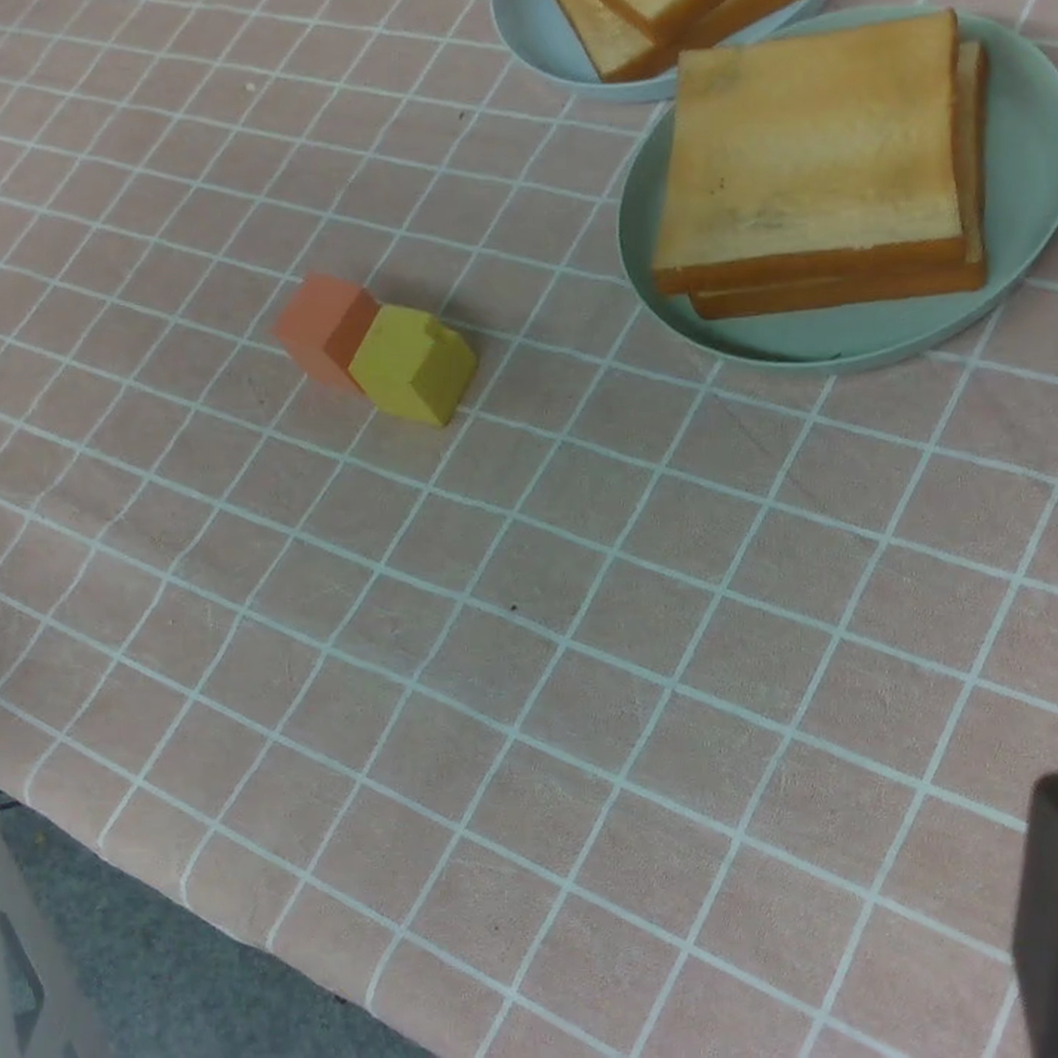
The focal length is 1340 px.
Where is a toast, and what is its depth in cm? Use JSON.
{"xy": [814, 196], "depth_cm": 50.6}
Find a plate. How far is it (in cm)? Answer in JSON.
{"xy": [854, 337], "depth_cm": 52.1}
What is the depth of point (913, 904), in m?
0.416
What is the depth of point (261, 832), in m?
0.515
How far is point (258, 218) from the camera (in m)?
0.693
